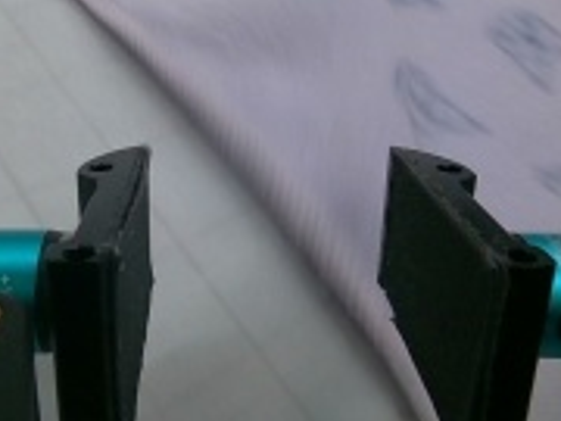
Compute the depth of the surface at (497, 406) in camera coordinates.
Answer:
7.6 cm.
Tell me if the surface at (216, 241) is nearer to the camera than 30 cm. Write 1 for yes and 0 for no.
Answer:
1
What's the camera's distance to the surface at (4, 45)?
Answer:
14.3 cm.
Report the depth value at the surface at (247, 42).
Answer:
16.7 cm.
what is distance between the surface at (4, 45) and the surface at (247, 279)
Answer:
7.6 cm.
